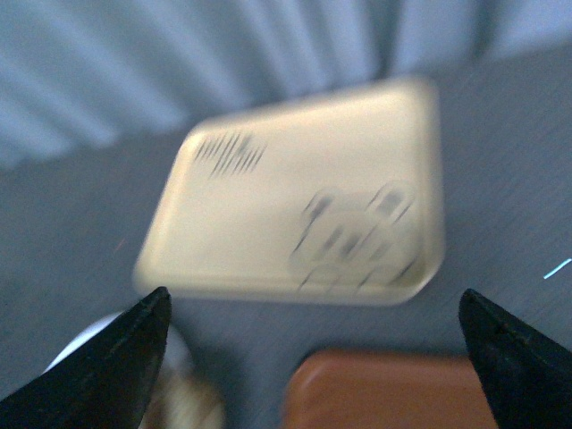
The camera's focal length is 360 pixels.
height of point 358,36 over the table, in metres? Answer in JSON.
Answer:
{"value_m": 0.025}
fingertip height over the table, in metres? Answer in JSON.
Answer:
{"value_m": 0.169}
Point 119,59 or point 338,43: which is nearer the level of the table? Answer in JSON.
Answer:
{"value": "point 338,43"}
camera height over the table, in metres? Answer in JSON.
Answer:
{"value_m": 0.262}
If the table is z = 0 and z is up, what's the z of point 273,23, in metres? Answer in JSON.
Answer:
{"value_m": 0.064}
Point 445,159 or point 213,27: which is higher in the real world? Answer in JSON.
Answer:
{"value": "point 213,27"}
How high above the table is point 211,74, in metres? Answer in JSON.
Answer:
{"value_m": 0.025}
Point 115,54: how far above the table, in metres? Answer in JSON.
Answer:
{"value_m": 0.093}
